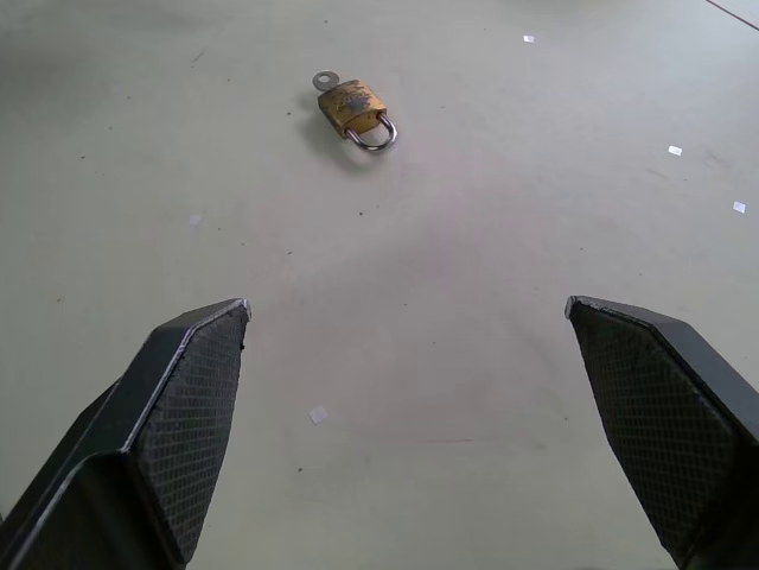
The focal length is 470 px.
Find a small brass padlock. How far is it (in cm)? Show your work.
Position in the image: (349, 103)
Opposite edges: (334, 126), (372, 93)
Apparent span = √((372 − 334)² + (126 − 93)²) = 50 px
Real span ≈ 2.4 cm
Depth = focal length × real span / apparent span = 470 × 2.4 / 50 = 22.6 cm
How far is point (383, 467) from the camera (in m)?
0.128
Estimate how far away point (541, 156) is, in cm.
19.8
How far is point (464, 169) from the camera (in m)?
0.196
